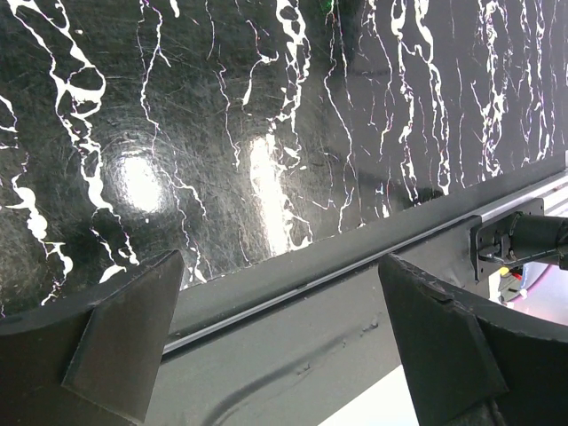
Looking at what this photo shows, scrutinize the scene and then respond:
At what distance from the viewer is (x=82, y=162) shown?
0.194 m

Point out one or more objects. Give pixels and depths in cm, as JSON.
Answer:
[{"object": "dark rail", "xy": [293, 266], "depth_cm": 28.9}]

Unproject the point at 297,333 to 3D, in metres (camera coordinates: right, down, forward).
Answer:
(0.010, 0.098, 0.289)

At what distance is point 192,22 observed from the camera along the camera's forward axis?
0.222m

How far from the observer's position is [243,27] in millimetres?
242

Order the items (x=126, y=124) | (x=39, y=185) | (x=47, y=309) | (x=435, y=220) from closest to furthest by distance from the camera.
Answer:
(x=47, y=309)
(x=39, y=185)
(x=126, y=124)
(x=435, y=220)

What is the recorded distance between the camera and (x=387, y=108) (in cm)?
33.0

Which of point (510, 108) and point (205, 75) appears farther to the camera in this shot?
point (510, 108)

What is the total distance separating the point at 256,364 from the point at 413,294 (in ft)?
0.622

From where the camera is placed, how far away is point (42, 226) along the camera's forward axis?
0.612 feet

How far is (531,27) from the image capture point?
0.479 metres

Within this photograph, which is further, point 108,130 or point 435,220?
point 435,220

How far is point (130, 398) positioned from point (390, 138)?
0.307 m

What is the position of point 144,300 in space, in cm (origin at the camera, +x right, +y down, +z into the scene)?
(-4.4, 2.6, 10.8)

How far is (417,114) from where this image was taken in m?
0.356

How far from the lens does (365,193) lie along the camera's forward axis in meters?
0.323

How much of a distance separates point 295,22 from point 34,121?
19.2 cm

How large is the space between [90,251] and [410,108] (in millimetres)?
311
